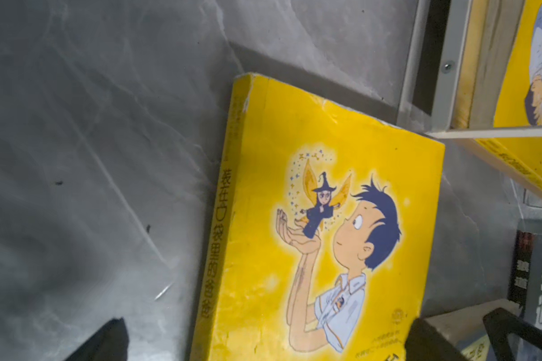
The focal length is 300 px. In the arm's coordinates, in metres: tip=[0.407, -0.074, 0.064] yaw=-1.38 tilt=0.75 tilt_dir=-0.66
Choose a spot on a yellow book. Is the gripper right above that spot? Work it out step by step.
Yellow book: at (326, 200)
Where the gripper would land: (216, 299)
Offset right in the picture ~ 0.060 m
Offset up in the picture ~ 0.034 m
Picture right, in the arm's axes = (cos(yaw), sin(yaw)) = (cos(-1.38), sin(-1.38)) = (0.190, -0.982)
Picture up, in the arm's axes = (-sin(yaw), cos(yaw)) = (0.982, 0.190)
Move = offset right * picture right + offset up * picture up = 0.060 * (0.190, -0.982) + 0.034 * (0.982, 0.190) = (0.045, -0.052) m
New position = tip + move = (0.407, -0.074) + (0.045, -0.052) = (0.452, -0.126) m
Distance to move = sqrt(0.045**2 + (-0.052)**2) = 0.069 m
Lined up (within 0.02 m)? 0.069 >= 0.02, so no
